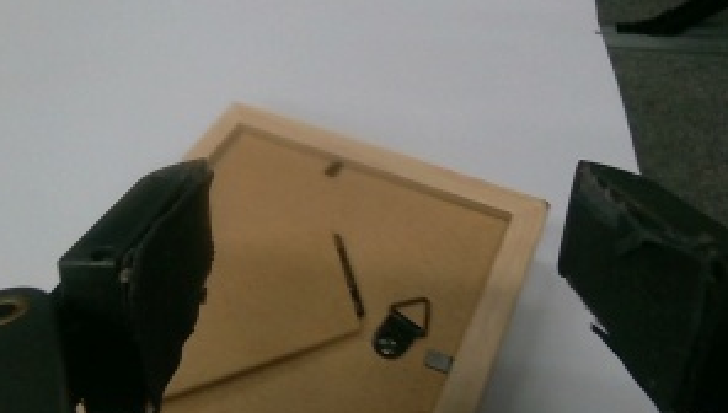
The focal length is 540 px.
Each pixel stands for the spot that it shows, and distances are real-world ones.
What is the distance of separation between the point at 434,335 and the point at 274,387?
2.07 inches

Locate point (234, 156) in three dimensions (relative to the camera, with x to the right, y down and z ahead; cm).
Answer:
(-5.5, -2.1, 22.3)

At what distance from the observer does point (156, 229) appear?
0.236 feet

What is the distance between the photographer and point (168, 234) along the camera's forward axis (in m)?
0.07

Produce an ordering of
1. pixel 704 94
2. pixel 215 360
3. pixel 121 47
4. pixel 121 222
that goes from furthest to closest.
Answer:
pixel 704 94, pixel 121 47, pixel 215 360, pixel 121 222

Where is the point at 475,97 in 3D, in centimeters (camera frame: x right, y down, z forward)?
(5.0, -4.9, 24.0)

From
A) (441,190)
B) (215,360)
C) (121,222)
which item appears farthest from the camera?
(441,190)

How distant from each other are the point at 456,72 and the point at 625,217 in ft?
0.59

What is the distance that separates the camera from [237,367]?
17.1cm

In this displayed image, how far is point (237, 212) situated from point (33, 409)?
0.16 metres

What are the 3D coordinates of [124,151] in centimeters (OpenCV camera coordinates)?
(-10.8, -2.5, 23.3)

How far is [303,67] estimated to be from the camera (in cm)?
26.0

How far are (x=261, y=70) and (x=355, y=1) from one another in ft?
0.24

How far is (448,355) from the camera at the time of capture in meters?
0.17

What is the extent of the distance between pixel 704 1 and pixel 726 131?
0.33 metres

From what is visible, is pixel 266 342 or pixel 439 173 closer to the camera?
pixel 266 342

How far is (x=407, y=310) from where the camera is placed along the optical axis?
180 millimetres

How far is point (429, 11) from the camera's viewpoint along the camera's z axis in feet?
0.93

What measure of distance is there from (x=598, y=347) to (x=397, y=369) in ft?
0.21

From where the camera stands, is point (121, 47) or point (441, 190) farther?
point (121, 47)

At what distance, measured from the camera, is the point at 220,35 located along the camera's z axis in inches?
11.06

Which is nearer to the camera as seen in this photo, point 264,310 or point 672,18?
point 264,310

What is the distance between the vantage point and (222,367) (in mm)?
171
